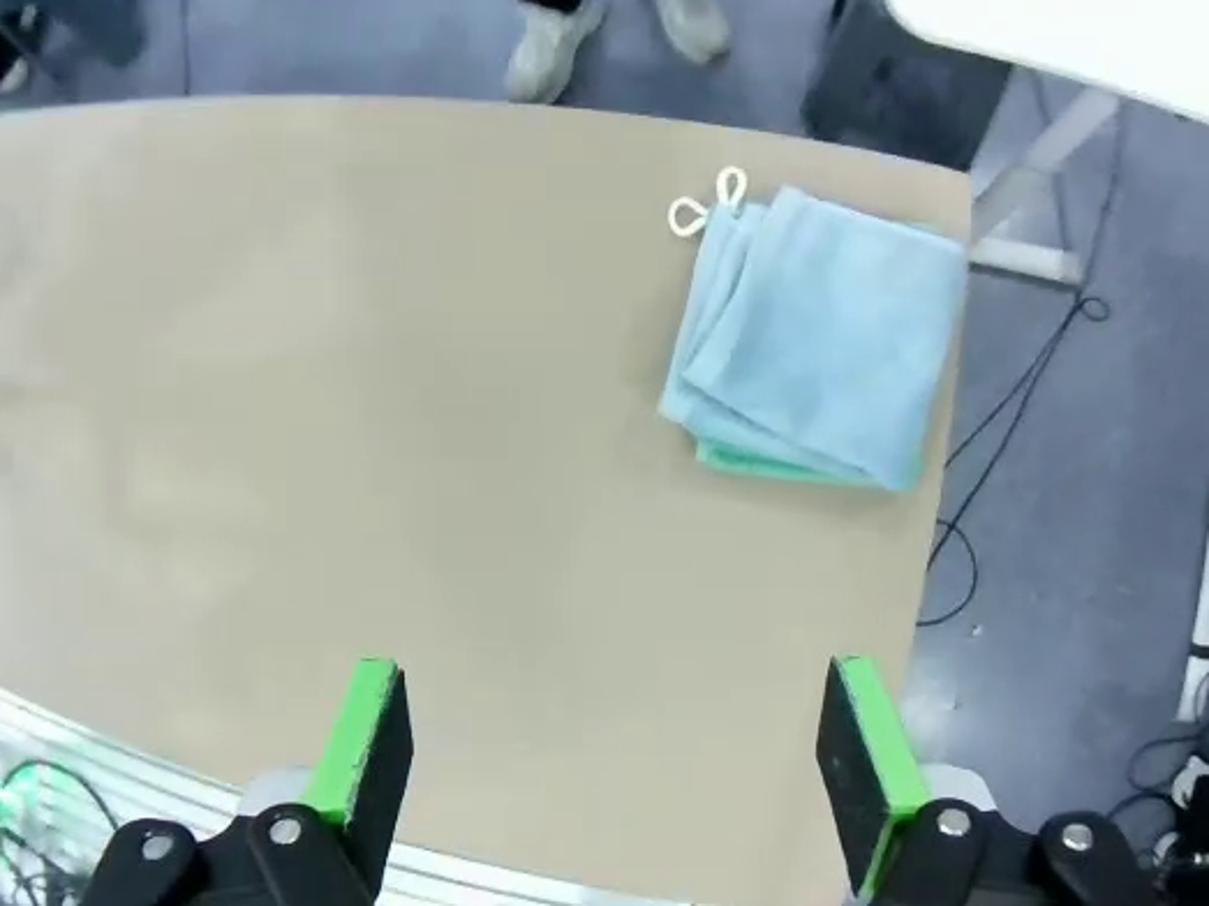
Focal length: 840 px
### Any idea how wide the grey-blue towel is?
Width-wise, the grey-blue towel comes in at 189 mm.

